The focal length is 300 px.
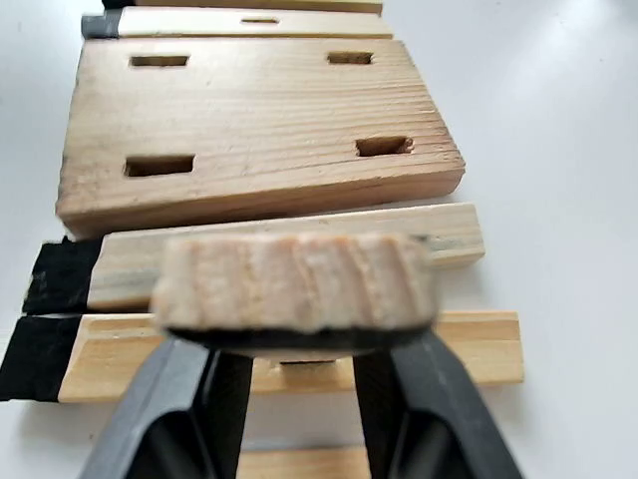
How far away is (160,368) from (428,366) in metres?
0.055

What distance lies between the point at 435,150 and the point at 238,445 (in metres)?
0.171

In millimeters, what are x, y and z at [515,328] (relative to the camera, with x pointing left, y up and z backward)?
(-94, -33, -141)

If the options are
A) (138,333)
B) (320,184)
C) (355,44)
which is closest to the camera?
(138,333)

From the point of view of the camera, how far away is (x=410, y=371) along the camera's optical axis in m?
0.062

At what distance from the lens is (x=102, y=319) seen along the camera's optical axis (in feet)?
0.402

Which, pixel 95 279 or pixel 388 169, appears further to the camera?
pixel 388 169

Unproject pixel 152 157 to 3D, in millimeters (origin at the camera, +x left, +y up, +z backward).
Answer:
(82, 51, -155)

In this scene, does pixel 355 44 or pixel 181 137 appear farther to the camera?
pixel 355 44

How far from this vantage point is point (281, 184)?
0.505 ft

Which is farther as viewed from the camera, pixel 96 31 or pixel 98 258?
pixel 96 31

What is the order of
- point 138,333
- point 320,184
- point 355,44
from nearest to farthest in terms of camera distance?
point 138,333, point 320,184, point 355,44

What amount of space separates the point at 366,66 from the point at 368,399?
0.689 feet

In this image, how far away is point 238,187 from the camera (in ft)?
0.492

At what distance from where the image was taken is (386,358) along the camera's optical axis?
66 mm

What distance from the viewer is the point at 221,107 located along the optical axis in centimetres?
17.5

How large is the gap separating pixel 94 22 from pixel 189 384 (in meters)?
0.268

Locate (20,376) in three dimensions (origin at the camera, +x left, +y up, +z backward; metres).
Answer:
(0.112, -0.046, -0.114)

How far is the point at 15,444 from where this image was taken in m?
0.114

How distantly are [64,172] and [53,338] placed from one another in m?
0.080

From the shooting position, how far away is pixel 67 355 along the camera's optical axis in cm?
11.8

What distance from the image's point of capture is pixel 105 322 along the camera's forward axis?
0.401 ft
